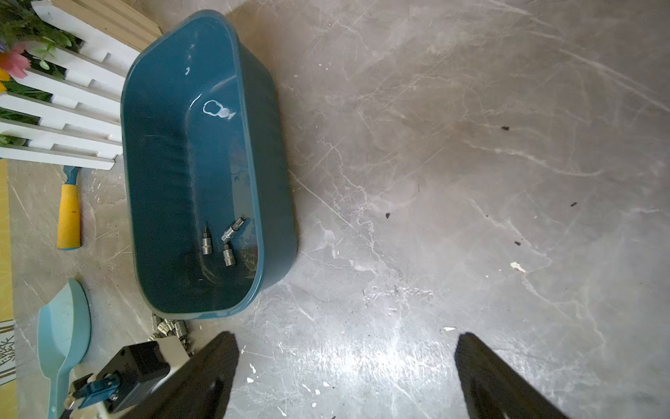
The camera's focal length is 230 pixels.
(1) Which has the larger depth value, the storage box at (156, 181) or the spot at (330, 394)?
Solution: the storage box at (156, 181)
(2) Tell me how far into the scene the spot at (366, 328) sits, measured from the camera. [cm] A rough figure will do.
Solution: about 22 centimeters
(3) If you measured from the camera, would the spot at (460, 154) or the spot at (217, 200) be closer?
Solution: the spot at (460, 154)
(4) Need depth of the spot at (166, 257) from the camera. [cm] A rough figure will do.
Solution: about 26 centimeters
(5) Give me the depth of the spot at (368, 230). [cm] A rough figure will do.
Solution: about 22 centimeters
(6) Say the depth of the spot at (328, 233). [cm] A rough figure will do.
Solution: about 23 centimeters
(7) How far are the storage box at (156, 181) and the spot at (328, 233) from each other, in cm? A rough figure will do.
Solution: about 20 centimeters
